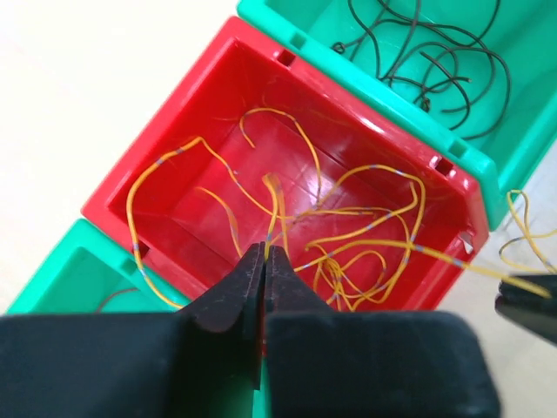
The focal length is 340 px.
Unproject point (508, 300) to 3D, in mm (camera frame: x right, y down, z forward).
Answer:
(77, 29, 114)

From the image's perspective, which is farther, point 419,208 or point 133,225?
point 419,208

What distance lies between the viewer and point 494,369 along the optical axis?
22.1cm

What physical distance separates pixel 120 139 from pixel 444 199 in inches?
8.32

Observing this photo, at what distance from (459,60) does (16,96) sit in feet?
1.03

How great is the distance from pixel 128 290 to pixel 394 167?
0.18 meters

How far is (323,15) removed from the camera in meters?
0.24

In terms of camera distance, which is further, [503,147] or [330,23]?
[330,23]

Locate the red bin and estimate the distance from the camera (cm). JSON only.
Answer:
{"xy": [187, 113], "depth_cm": 16.5}

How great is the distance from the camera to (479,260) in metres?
0.23

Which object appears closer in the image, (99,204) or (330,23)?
(99,204)

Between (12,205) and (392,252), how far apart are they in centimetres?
26.4

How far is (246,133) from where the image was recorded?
231 mm

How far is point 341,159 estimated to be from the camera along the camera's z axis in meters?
0.22

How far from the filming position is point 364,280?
221 mm

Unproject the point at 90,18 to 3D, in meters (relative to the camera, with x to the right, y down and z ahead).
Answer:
(-0.138, -0.142, 0.245)

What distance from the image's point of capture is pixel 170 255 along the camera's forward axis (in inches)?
6.19

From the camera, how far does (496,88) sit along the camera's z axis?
228 mm
